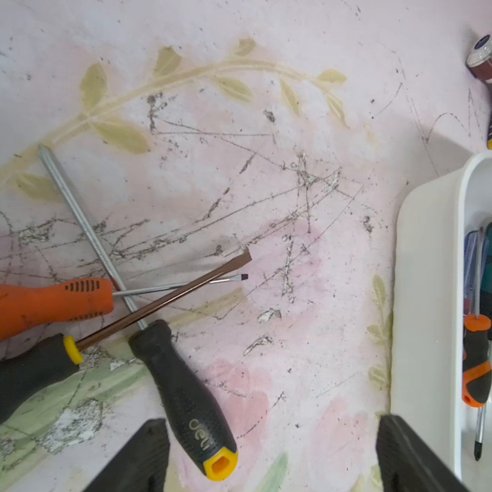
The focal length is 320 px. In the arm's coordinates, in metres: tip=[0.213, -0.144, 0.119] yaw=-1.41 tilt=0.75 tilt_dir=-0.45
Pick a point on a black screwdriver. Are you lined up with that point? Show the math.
Black screwdriver: pixel (189, 397)
Spot straight below the gripper: (197, 375)
Error right in the image ~ -0.005 m
Error up in the image ~ -0.009 m
Image right, in the arm's axes = (cos(yaw), sin(yaw)) = (cos(-1.41), sin(-1.41)) = (0.160, -0.987)
Image up, in the arm's axes = (-sin(yaw), cos(yaw)) = (0.987, 0.160)
Move = error right * image right + error up * image up = -0.005 * (0.160, -0.987) + (-0.009) * (0.987, 0.160) = (-0.010, 0.003) m
Target = tip + move = (0.213, -0.144) + (-0.010, 0.003) = (0.203, -0.141) m
Length of the move = sqrt((-0.010)**2 + 0.003**2) = 0.010 m
Lined up (within 0.02 m)? 0.010 < 0.02, so yes
